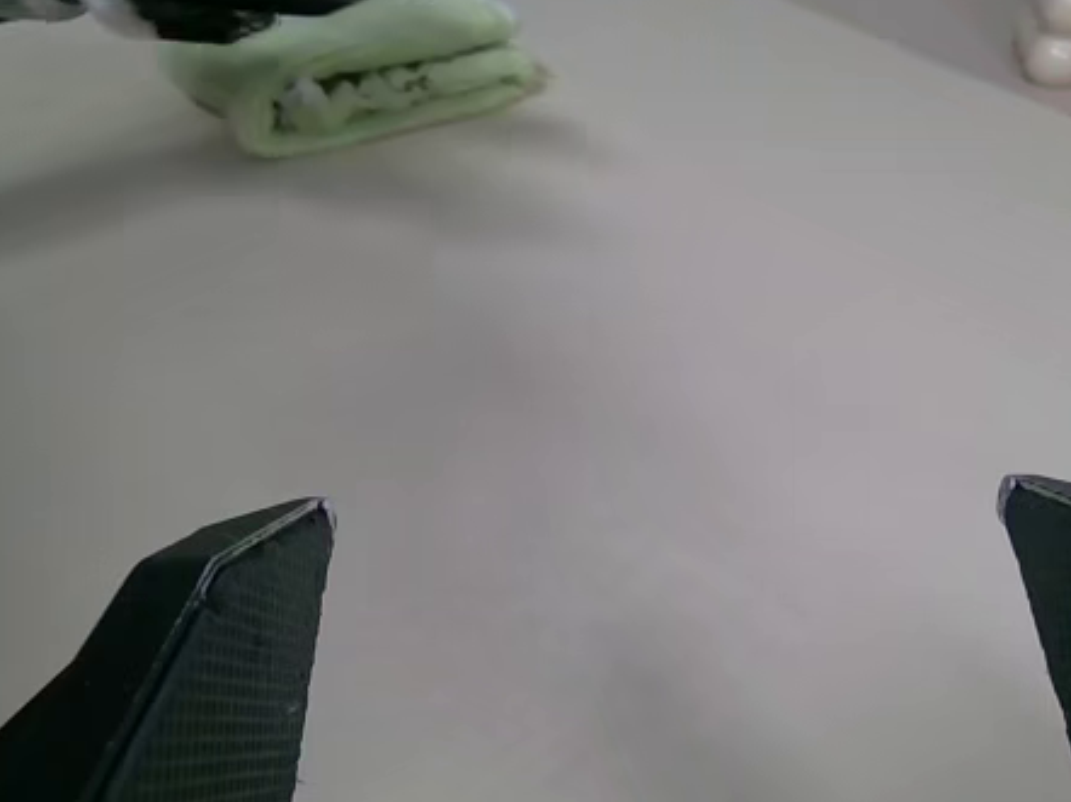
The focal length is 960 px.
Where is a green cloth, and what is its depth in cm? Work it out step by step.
Location: (420, 56)
Opposite edges: (211, 110), (518, 29)
Size in the image = sqrt((518 - 211)^2 + (110 - 29)^2) = 318 px
Real size: about 14.8 cm
Distance = focal length * real size / size in the image = 960 * 14.8 / 318 = 44.7 cm
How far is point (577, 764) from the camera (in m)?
0.213
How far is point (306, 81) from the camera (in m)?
0.425
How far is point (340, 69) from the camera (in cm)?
43.0
